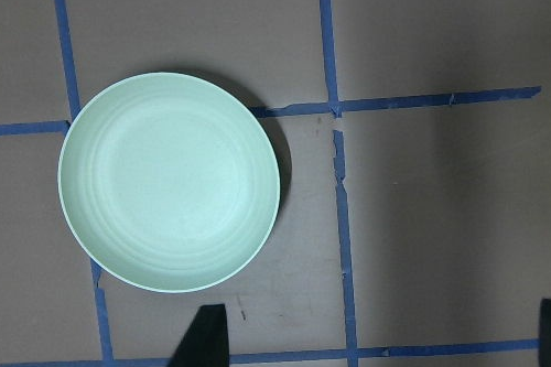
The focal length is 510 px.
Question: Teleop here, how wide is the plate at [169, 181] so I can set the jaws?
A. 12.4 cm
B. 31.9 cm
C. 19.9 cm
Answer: C

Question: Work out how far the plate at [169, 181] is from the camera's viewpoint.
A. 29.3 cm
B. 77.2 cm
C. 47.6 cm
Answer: C

